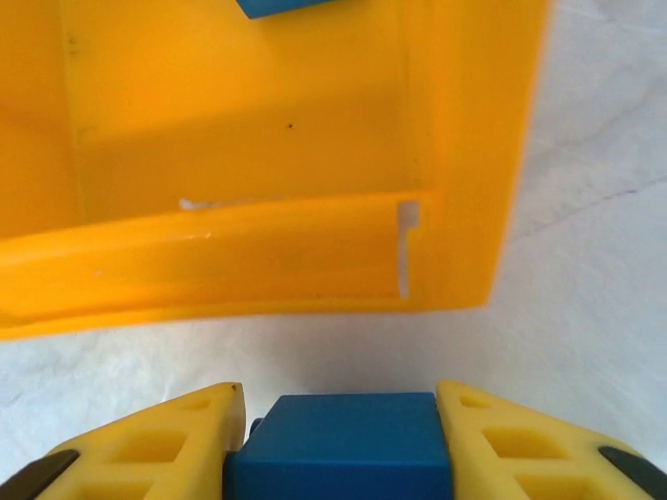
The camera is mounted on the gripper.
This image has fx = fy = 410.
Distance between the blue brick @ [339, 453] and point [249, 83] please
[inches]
Somewhere around 3.7 inches.
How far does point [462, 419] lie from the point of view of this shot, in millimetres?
About 72 millimetres.
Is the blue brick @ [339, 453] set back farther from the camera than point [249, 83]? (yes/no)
no
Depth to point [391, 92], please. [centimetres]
Point [391, 92] sits about 10.5 centimetres away.
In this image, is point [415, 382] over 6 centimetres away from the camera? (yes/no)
yes
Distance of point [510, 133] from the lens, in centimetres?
Looks like 10.1 centimetres.
